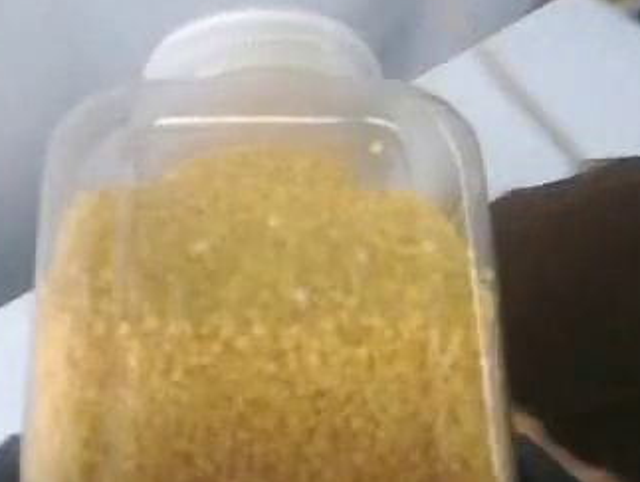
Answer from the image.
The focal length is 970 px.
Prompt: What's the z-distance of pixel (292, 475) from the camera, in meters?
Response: 0.089 meters

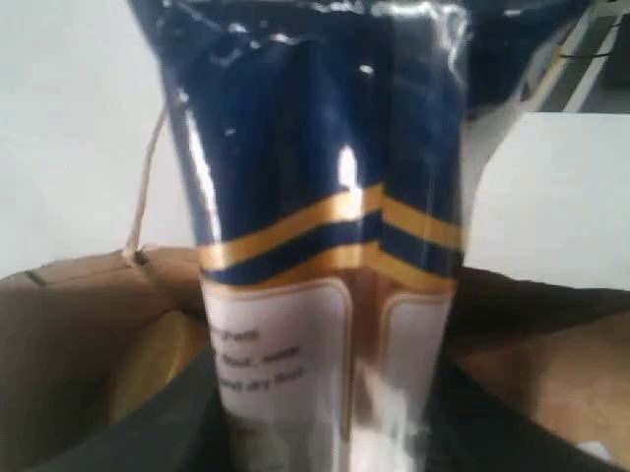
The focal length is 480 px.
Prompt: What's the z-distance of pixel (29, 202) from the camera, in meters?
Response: 0.417 meters

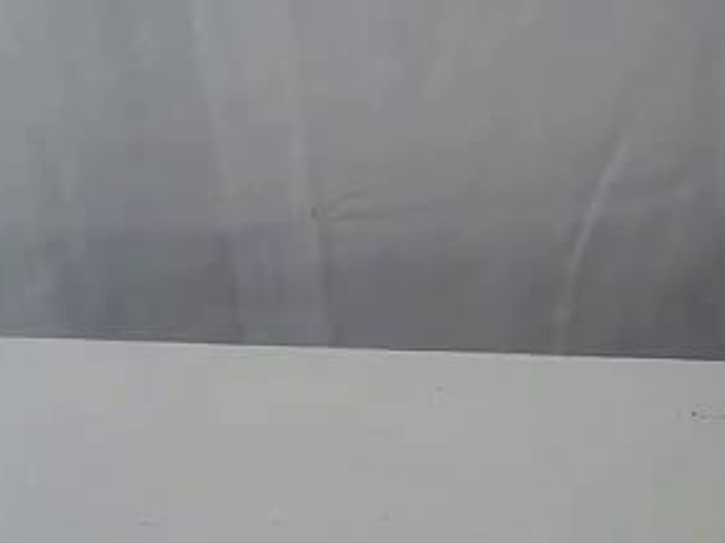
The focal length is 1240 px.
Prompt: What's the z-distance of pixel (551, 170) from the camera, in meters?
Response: 0.790 meters

